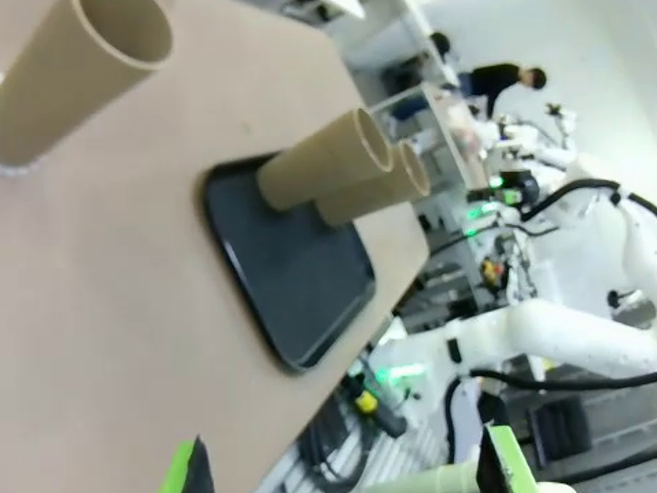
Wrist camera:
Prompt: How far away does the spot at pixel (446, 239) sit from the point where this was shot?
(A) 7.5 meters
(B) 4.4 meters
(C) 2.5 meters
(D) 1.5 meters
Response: C

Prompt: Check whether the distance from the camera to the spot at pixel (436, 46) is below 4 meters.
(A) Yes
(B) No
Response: A

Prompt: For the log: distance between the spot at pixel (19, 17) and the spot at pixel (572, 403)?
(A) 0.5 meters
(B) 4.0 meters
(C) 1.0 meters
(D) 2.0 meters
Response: B

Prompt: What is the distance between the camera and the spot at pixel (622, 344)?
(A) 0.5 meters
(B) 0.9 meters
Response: B

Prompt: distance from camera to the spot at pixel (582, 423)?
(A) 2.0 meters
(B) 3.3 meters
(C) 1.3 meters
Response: B

